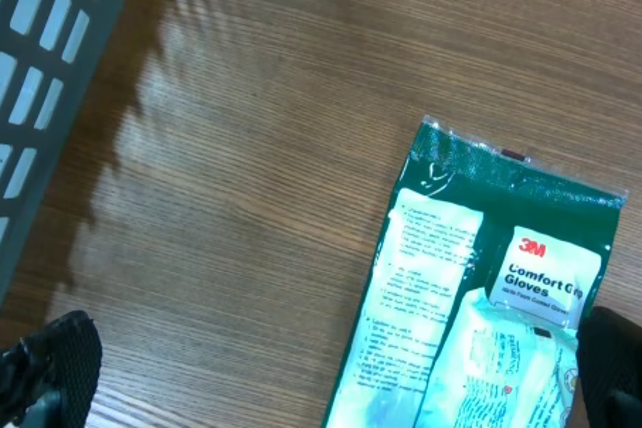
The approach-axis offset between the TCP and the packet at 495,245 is 154 mm.
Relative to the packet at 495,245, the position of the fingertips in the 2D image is lower.
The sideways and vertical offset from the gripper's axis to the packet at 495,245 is 92 mm to the right and 85 mm down.
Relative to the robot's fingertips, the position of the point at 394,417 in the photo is lower.
